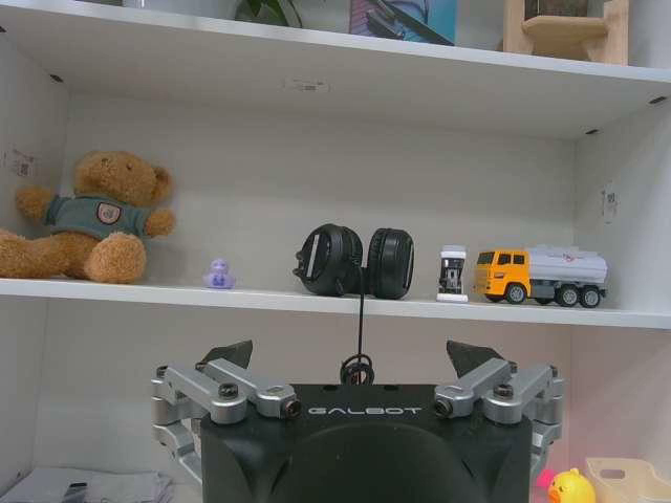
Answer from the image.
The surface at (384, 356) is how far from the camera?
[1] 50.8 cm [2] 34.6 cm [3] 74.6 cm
[3] 74.6 cm
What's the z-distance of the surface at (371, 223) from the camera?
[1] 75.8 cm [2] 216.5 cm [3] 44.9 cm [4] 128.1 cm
[1] 75.8 cm
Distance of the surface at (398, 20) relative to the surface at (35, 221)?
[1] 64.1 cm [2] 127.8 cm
[1] 64.1 cm
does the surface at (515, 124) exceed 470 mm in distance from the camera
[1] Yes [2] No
[1] Yes
